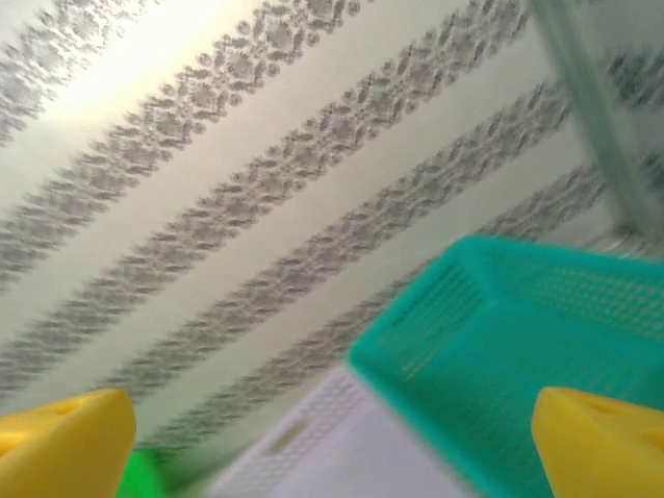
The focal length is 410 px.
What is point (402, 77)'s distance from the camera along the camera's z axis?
0.516 m

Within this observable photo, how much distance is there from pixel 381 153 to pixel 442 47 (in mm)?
148

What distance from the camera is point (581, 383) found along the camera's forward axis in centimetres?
43.0

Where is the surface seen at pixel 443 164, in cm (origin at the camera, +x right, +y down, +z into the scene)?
(15.3, -11.6, 56.2)

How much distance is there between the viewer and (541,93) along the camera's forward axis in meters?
0.534

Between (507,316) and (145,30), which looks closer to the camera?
(145,30)

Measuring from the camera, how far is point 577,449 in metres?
0.077

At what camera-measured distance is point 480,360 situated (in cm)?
53.4

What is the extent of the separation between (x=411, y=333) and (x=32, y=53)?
1.930 ft

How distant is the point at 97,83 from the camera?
1.619 ft

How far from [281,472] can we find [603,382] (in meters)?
0.419

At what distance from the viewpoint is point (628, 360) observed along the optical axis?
420 mm

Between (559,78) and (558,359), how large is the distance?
35.4 centimetres

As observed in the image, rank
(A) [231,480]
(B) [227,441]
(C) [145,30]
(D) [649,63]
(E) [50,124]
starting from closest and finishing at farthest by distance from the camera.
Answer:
(D) [649,63]
(C) [145,30]
(E) [50,124]
(A) [231,480]
(B) [227,441]

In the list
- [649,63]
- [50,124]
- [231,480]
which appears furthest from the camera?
[231,480]

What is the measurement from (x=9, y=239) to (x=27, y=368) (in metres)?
0.221

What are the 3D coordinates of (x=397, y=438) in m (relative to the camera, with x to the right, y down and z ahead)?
(0.083, 0.242, 0.519)

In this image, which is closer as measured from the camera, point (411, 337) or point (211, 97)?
point (211, 97)

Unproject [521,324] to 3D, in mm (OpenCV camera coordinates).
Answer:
(251, 100, 538)

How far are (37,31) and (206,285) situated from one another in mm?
366

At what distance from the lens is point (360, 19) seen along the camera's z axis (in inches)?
19.16

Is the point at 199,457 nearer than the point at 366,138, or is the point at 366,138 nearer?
the point at 366,138

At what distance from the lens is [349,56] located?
50.2 centimetres
